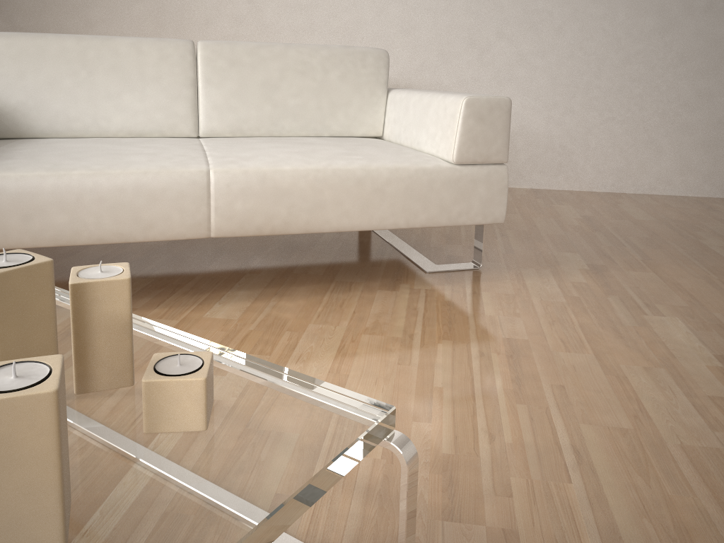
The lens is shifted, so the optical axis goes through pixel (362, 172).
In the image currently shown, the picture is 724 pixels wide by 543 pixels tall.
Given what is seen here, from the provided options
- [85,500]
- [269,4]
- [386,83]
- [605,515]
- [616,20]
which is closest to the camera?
[85,500]

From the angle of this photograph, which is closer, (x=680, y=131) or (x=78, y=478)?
(x=78, y=478)

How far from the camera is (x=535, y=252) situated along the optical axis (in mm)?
2275

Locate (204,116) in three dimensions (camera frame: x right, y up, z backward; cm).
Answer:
(-55, 20, -217)

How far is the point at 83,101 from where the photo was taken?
2058mm

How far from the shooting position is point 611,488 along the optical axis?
0.97m

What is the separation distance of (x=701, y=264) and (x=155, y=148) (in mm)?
1883

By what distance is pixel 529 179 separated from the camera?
3607mm

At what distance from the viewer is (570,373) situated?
52.9 inches

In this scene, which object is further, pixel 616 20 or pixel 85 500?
pixel 616 20

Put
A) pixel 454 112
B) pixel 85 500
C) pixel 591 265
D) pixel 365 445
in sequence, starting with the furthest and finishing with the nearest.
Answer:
1. pixel 591 265
2. pixel 454 112
3. pixel 365 445
4. pixel 85 500

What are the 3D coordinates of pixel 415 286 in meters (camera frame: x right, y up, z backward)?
(0.16, -0.35, -1.87)

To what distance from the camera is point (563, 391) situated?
1267 millimetres

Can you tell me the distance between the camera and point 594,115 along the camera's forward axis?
3.51 metres

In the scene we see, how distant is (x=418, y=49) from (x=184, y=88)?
1.76 metres

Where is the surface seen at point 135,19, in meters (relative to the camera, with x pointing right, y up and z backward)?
(-1.39, 0.94, -3.79)

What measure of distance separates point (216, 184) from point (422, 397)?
2.49 ft

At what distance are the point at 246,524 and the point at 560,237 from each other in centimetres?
217

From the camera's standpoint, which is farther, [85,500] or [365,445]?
[365,445]

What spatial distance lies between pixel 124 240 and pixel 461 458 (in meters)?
0.99

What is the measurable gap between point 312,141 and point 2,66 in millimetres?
1023

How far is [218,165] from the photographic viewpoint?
5.39 feet

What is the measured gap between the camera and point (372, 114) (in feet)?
7.73
